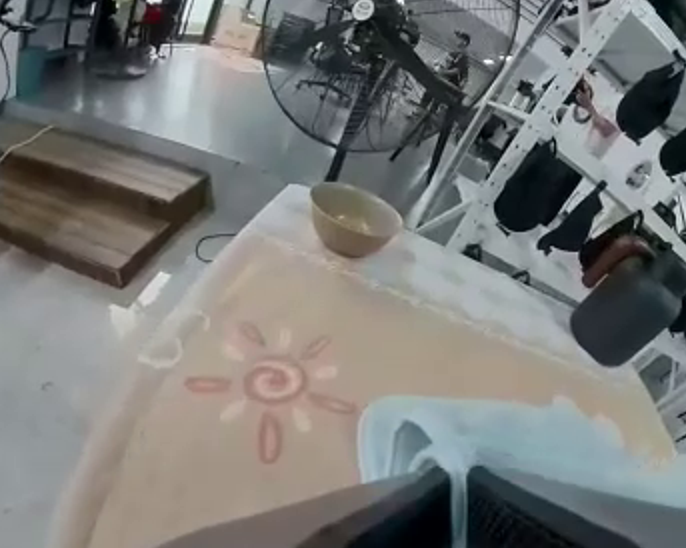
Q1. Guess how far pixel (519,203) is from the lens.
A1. 711 millimetres

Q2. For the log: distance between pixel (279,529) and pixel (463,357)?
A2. 276 millimetres

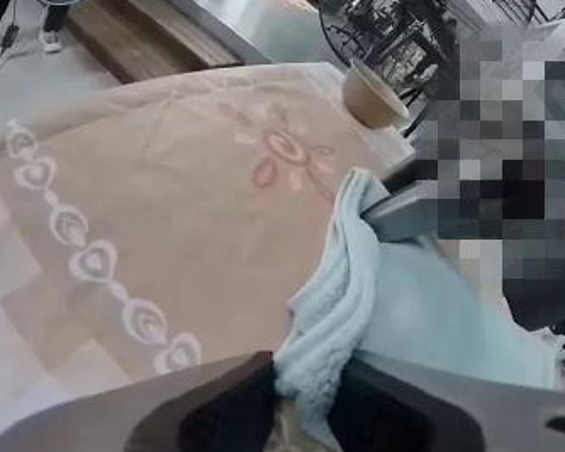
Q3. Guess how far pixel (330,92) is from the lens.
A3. 332 millimetres

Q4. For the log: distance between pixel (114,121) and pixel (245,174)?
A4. 84 millimetres

